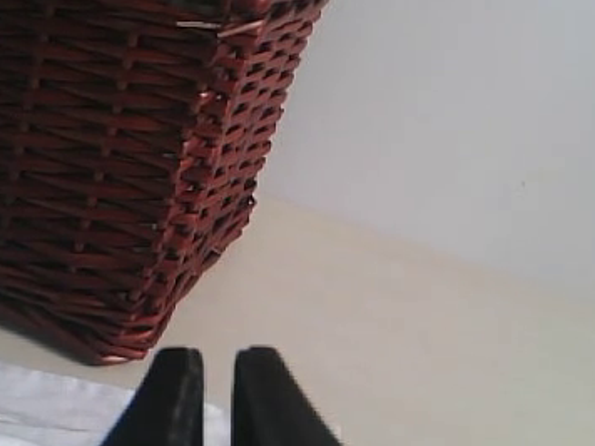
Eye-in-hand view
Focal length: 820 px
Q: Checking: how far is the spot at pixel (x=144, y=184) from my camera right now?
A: The spot at pixel (x=144, y=184) lies at roughly 0.410 metres from the camera.
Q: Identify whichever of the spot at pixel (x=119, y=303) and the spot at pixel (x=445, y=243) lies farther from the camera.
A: Of the spot at pixel (x=119, y=303) and the spot at pixel (x=445, y=243), the one sitting further away is the spot at pixel (x=445, y=243).
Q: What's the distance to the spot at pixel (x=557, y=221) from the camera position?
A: The spot at pixel (x=557, y=221) is at a depth of 0.684 metres.
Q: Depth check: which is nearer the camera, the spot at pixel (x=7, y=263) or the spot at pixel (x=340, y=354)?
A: Comparing the spot at pixel (x=7, y=263) with the spot at pixel (x=340, y=354), the nearer to the camera is the spot at pixel (x=7, y=263).
